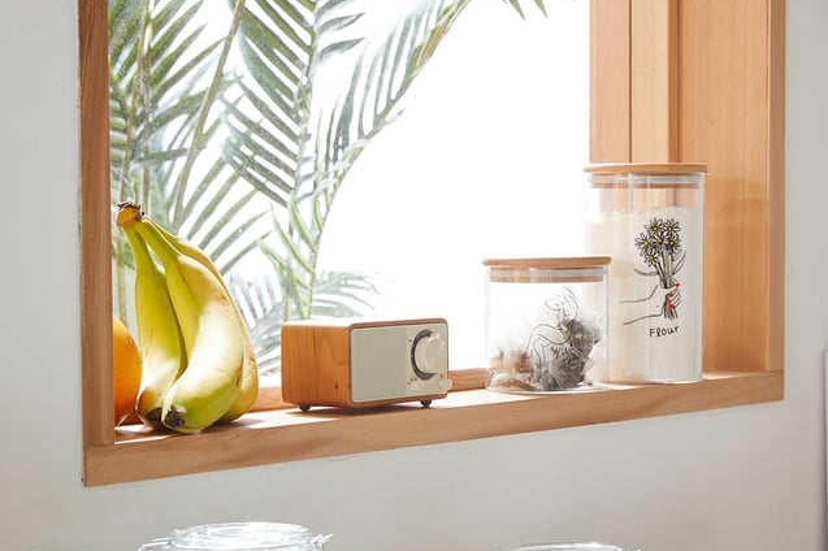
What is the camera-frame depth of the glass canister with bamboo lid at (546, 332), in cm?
154.0
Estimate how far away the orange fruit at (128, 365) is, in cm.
130.4
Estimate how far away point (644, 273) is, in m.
1.613
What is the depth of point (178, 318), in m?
1.307
